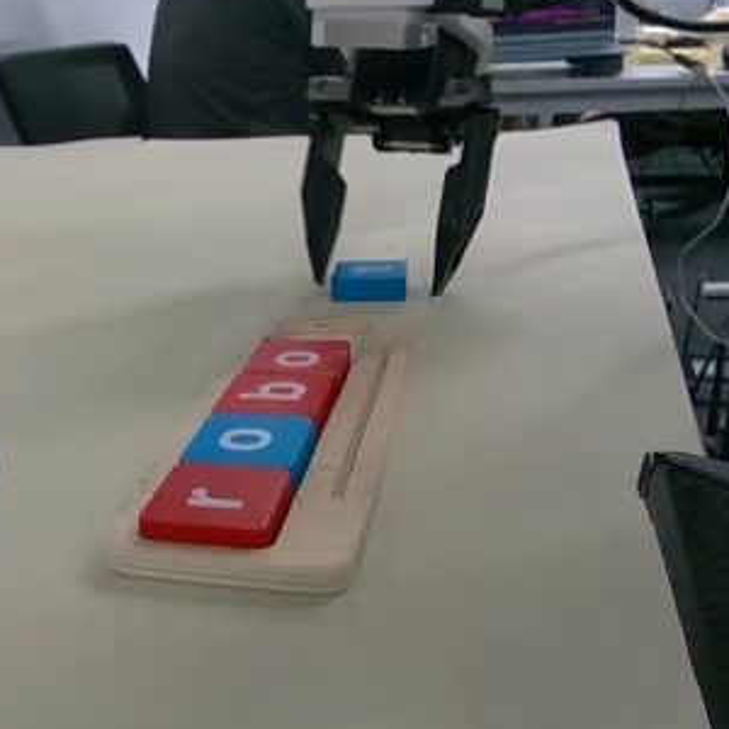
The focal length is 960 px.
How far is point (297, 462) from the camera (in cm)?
24.3
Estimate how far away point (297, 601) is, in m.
0.212
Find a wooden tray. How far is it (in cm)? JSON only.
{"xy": [312, 560], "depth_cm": 20.8}
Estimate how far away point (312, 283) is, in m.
0.413
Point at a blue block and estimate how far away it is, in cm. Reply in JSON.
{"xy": [246, 443], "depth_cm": 25.4}
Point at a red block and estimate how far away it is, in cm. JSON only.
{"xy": [205, 504], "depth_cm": 22.5}
